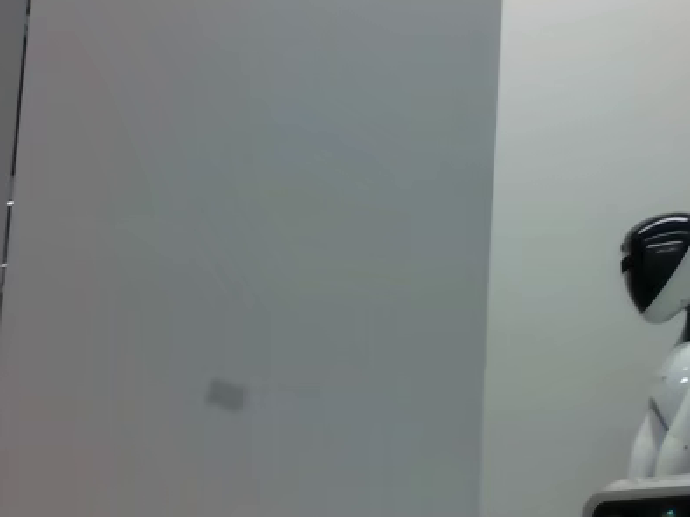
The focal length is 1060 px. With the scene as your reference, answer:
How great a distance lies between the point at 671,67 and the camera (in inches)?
114.71

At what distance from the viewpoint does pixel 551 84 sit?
2937mm

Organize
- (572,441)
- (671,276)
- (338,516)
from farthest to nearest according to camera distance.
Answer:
(572,441) → (671,276) → (338,516)

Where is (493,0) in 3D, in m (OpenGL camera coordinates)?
(0.120, 0.210, -0.889)

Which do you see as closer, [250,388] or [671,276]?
[250,388]

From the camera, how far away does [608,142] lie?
2903 millimetres

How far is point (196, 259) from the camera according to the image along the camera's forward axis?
0.883 meters

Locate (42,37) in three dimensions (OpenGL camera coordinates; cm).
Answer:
(-26.1, 19.1, -91.7)

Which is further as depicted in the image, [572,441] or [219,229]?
[572,441]

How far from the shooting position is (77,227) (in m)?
0.894

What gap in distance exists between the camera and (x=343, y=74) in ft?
2.927

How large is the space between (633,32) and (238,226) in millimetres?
2296

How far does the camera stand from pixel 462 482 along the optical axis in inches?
33.03

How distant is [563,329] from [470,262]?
205.8cm

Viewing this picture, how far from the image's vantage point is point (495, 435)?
111.49 inches

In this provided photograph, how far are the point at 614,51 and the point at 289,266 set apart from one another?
89.17 inches

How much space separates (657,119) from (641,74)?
0.427 ft

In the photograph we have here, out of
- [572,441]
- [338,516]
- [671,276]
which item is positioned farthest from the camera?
[572,441]

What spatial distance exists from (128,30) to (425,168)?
0.925 feet

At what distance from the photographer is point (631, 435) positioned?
2804mm

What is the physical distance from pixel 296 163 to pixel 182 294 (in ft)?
0.474

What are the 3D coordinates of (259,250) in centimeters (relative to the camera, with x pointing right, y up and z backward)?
(-7.1, 0.7, -87.9)

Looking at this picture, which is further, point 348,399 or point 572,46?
point 572,46
